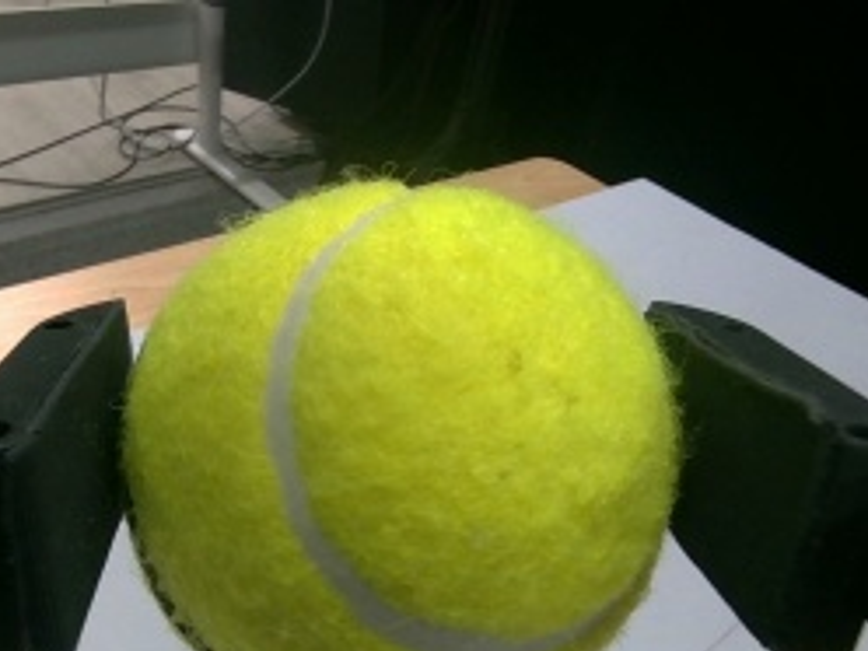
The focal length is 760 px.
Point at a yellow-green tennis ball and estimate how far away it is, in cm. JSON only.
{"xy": [400, 411], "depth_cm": 6.1}
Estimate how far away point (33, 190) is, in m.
1.853
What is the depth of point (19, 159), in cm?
195.9
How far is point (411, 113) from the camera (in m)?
1.788
